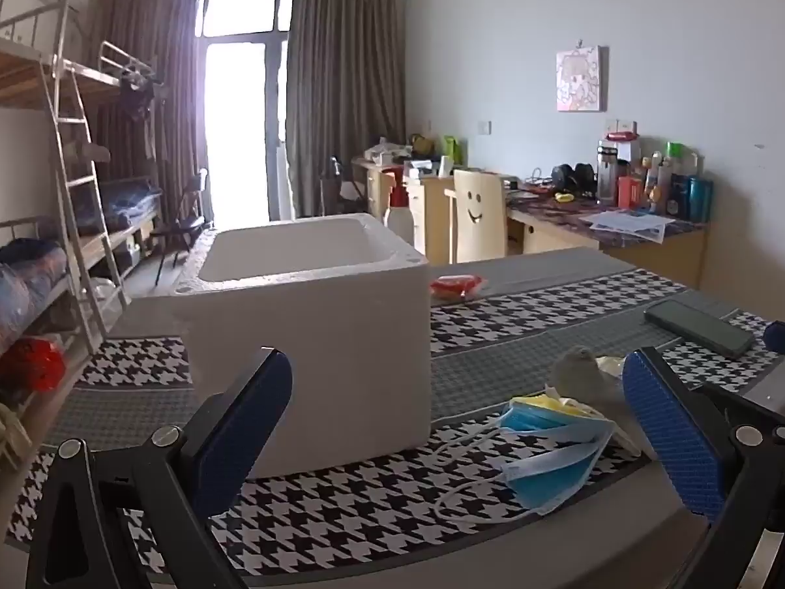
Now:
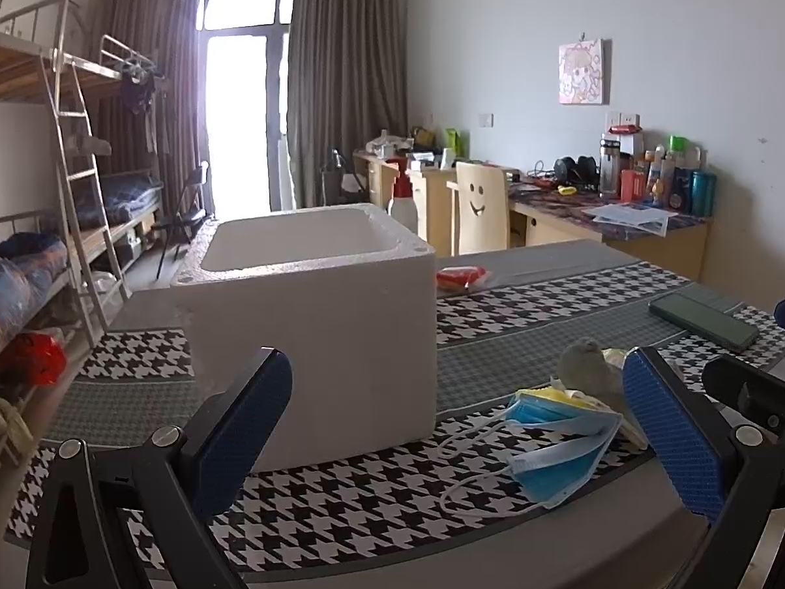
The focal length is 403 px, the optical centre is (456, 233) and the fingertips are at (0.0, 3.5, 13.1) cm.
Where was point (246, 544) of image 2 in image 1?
[243, 548]
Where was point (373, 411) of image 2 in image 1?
[369, 418]
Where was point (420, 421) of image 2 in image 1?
[416, 429]
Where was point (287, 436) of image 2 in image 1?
[284, 443]
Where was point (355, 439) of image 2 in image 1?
[350, 446]
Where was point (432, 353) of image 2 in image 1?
[426, 363]
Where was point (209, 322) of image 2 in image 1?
[207, 331]
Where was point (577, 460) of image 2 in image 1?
[570, 467]
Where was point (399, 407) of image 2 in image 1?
[394, 416]
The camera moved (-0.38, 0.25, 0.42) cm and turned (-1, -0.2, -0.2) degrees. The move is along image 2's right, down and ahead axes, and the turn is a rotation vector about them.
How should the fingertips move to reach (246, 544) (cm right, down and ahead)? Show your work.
Match in image 1: (243, 548)
Lens distortion: too large to triangulate
Depth by eye ≈ 17.2 cm
Right of the camera ≈ -13.4 cm
Down from the camera ≈ 19.9 cm
Offset = (right, down, depth) - fingertips = (-13.4, 19.9, 17.2) - (0.0, 3.5, 13.1) = (-13.4, 16.4, 4.1) cm
Is that point where the fingertips would close? no
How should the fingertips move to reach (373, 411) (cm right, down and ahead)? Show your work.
Match in image 1: (369, 418)
Lens distortion: too large to triangulate
Depth by eye ≈ 26.8 cm
Right of the camera ≈ -6.0 cm
Down from the camera ≈ 12.9 cm
Offset = (right, down, depth) - fingertips = (-6.0, 12.9, 26.8) - (0.0, 3.5, 13.1) = (-6.0, 9.4, 13.7) cm
Is that point where the fingertips would close? no
